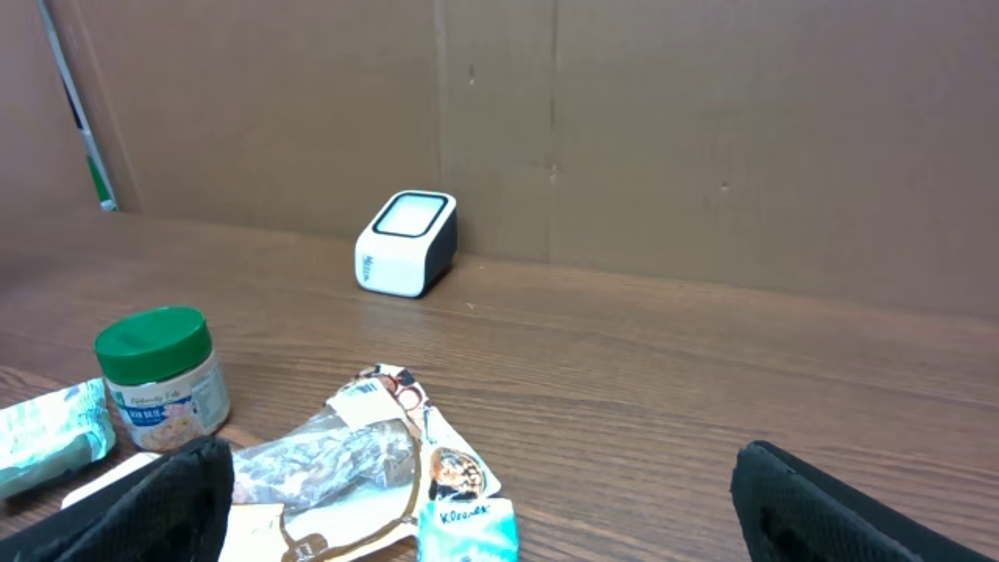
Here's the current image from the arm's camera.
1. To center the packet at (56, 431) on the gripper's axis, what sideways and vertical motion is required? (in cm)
29.2 cm to the left, 15.9 cm down
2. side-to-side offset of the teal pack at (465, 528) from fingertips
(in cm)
1.6 cm to the left
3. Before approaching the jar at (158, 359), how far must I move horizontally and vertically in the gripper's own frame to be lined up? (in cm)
22.1 cm to the left, 11.3 cm down
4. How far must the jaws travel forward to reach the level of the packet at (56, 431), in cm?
about 18.7 cm
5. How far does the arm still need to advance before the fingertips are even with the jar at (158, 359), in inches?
about 8.0 in
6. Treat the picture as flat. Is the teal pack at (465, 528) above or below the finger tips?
below
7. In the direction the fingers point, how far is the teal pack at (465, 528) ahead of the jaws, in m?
about 0.116 m
